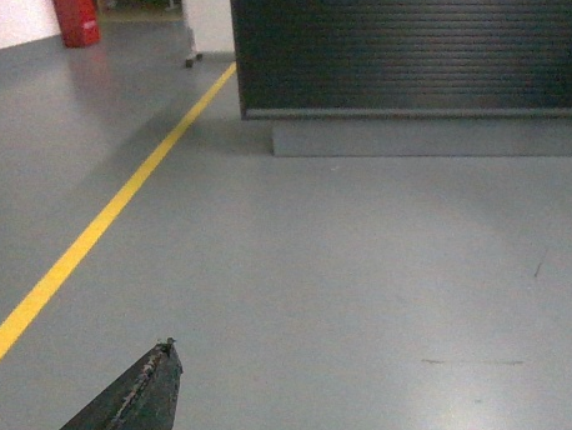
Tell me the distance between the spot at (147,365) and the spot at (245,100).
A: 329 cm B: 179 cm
B: 179 cm
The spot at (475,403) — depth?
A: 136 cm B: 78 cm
B: 78 cm
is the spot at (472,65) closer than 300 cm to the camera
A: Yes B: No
A: Yes
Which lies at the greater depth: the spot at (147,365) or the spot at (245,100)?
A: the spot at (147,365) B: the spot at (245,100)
B: the spot at (245,100)
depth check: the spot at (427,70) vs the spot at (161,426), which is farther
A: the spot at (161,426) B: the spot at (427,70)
B: the spot at (427,70)
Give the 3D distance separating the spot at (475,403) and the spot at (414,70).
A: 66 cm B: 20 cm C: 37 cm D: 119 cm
D: 119 cm
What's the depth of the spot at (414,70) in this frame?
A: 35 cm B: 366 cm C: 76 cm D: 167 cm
D: 167 cm
